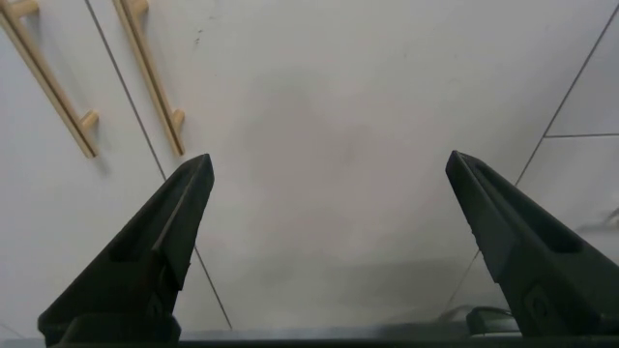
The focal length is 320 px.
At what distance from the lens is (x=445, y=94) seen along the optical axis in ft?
0.921

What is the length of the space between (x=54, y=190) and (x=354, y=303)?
1.550 feet

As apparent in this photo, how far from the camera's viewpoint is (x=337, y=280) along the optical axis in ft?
1.654

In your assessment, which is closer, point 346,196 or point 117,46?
point 117,46

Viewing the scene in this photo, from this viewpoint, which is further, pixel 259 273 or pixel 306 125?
pixel 259 273

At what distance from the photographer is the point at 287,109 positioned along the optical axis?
28.3 cm

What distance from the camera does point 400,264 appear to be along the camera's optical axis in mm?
478

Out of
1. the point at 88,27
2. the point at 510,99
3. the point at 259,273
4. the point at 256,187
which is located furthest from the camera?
the point at 259,273

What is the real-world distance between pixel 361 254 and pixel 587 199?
0.300 m

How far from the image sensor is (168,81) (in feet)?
0.847

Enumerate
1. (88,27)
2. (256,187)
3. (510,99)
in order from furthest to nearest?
(256,187) > (510,99) > (88,27)

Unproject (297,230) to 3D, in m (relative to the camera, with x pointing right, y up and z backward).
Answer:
(-0.015, -0.070, -0.406)

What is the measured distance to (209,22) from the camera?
22.9 cm

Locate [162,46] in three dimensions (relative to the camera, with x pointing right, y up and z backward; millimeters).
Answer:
(-111, 98, -238)

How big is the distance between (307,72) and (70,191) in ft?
0.932

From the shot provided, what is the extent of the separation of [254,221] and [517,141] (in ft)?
1.002

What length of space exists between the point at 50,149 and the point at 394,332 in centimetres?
67.5

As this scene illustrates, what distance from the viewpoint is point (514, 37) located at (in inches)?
9.81

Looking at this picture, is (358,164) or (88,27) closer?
(88,27)

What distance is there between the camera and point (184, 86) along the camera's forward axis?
0.262 m

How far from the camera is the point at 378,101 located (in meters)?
0.282

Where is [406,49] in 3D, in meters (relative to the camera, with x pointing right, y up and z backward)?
(0.078, 0.101, -0.251)

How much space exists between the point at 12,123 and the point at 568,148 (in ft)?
1.785
